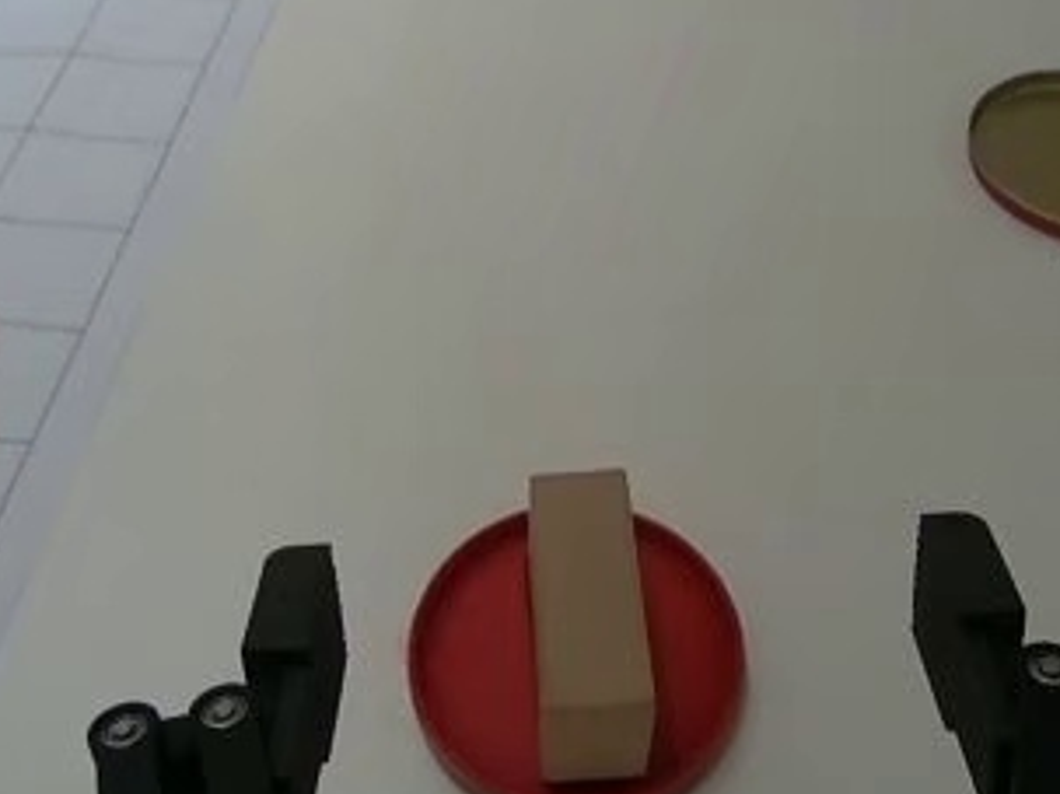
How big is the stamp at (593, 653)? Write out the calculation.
Actual size ≈ 5.9 cm
Edge pixels: (584, 474), (600, 782)
Apparent size = √((600 − 584)² + (782 − 474)²) = 308 px
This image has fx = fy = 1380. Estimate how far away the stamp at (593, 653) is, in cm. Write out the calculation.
Distance = focal length × actual size ÷ apparent size = 1380 × 5.9 ÷ 308 = 26.4 cm
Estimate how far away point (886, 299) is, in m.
0.348
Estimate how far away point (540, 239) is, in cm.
35.8
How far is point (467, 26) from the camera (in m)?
0.408
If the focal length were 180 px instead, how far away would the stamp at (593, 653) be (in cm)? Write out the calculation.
Distance = focal length × actual size ÷ apparent size = 180 × 5.9 ÷ 308 = 3.4 cm
